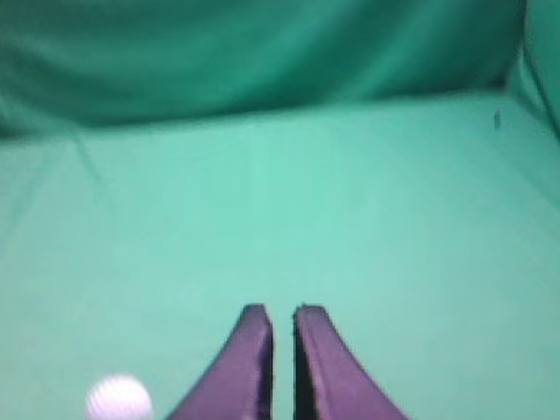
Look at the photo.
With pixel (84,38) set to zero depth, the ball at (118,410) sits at -24 cm.
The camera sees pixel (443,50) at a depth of 61 cm.
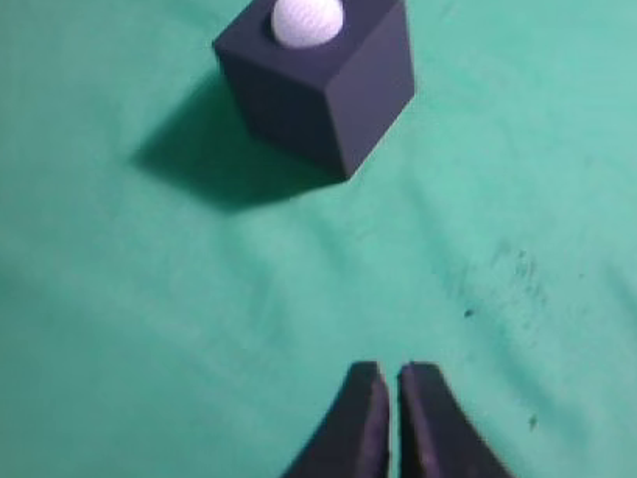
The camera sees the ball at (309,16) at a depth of 41 cm.
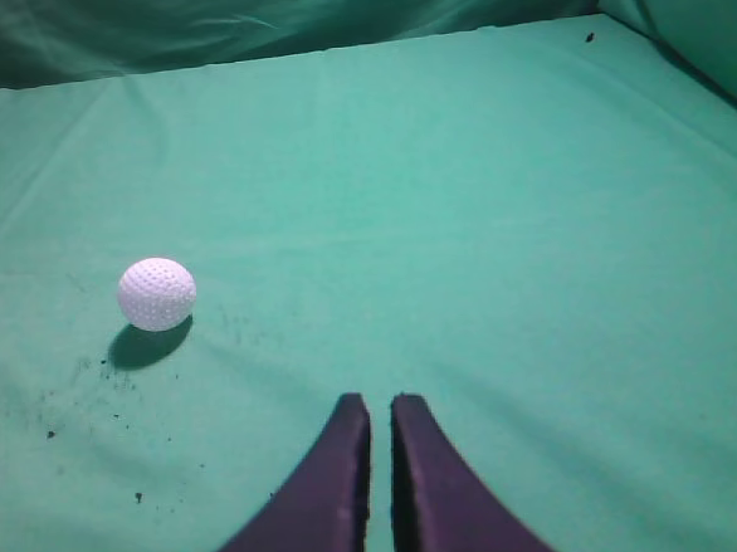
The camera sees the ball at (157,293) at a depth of 33 cm.
